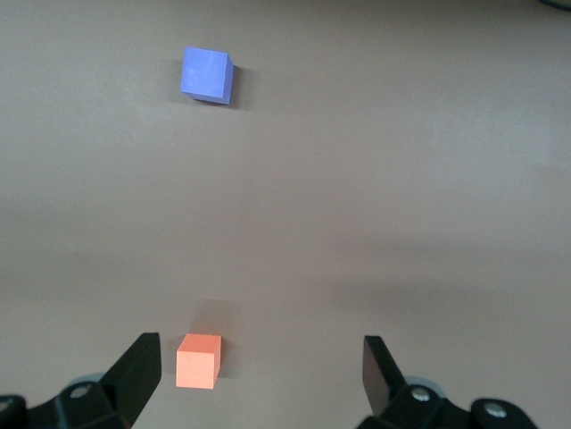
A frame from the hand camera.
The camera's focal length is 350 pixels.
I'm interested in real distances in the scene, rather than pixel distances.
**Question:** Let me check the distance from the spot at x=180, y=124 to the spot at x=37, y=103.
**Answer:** 0.222 m

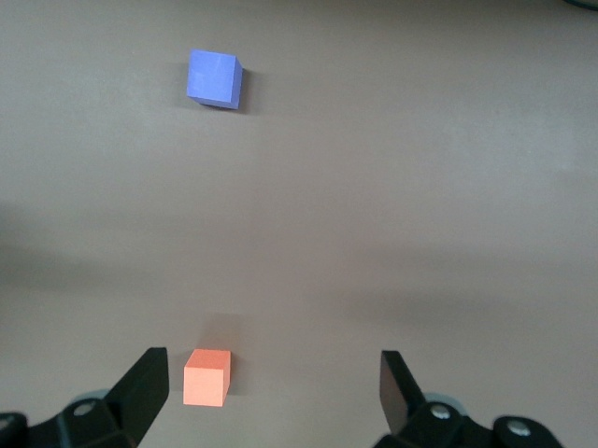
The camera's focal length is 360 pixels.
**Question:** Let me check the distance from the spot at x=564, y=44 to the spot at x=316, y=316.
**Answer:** 0.557 m

